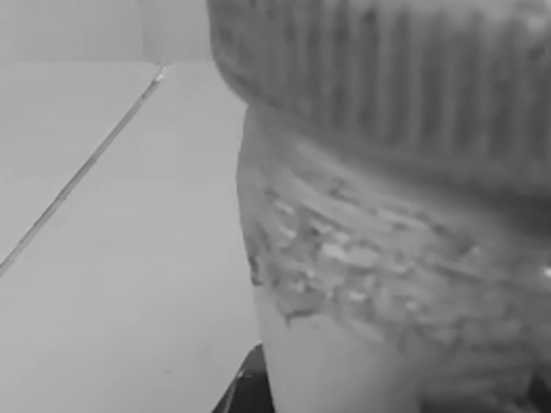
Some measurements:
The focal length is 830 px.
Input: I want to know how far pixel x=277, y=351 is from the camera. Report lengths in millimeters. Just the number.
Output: 59
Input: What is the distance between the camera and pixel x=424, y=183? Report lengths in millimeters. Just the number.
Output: 51
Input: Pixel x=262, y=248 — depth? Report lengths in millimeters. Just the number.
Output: 59
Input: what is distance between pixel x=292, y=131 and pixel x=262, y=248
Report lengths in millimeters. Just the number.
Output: 9
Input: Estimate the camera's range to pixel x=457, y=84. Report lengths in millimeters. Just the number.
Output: 48
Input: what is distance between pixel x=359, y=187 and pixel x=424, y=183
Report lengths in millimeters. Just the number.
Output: 4
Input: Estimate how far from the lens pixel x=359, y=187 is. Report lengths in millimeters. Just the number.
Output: 53
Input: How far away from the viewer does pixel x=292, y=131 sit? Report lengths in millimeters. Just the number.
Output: 56
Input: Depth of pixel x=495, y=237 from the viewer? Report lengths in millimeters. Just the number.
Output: 50
